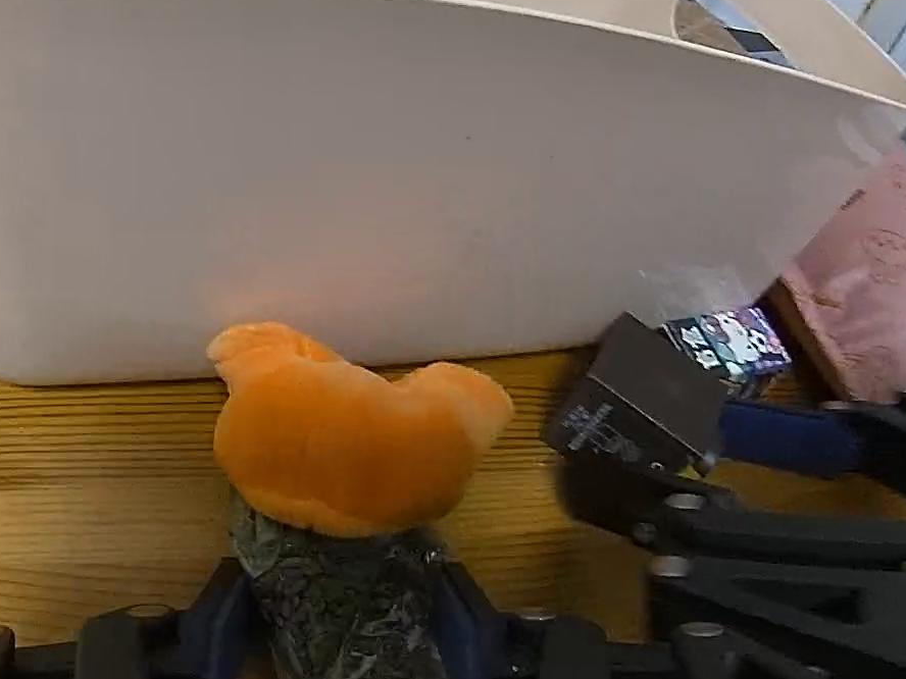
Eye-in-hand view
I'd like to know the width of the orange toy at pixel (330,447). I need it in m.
Approximately 0.031 m
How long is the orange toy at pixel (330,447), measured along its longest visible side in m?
Approximately 0.048 m
